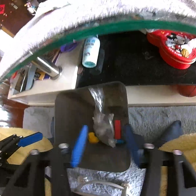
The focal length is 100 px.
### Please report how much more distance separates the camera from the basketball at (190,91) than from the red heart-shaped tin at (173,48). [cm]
5.2 cm

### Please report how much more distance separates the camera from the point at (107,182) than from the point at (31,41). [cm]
17.6 cm

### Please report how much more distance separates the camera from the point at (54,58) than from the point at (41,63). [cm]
9.7 cm

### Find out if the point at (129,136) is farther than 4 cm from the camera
Yep

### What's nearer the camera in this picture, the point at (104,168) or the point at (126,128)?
The point at (126,128)

